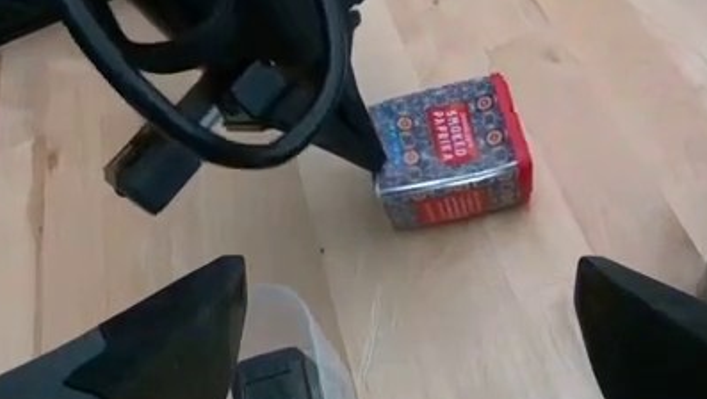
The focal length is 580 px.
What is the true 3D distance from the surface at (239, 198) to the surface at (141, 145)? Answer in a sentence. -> The distance of the surface at (239, 198) from the surface at (141, 145) is about 136 mm.
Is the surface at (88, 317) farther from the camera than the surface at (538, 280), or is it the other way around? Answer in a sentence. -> Ranking the surface at (88, 317) and the surface at (538, 280) by depth, the farther comes out as the surface at (88, 317).
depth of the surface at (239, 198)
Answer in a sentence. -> In camera coordinates, the surface at (239, 198) has a depth of 374 mm.
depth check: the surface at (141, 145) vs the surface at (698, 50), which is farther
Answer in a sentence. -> Between the surface at (141, 145) and the surface at (698, 50), the one lying at greater depth is the surface at (698, 50).
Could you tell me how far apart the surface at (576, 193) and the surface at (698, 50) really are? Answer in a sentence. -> A straight line from the surface at (576, 193) to the surface at (698, 50) would be 120 mm long.
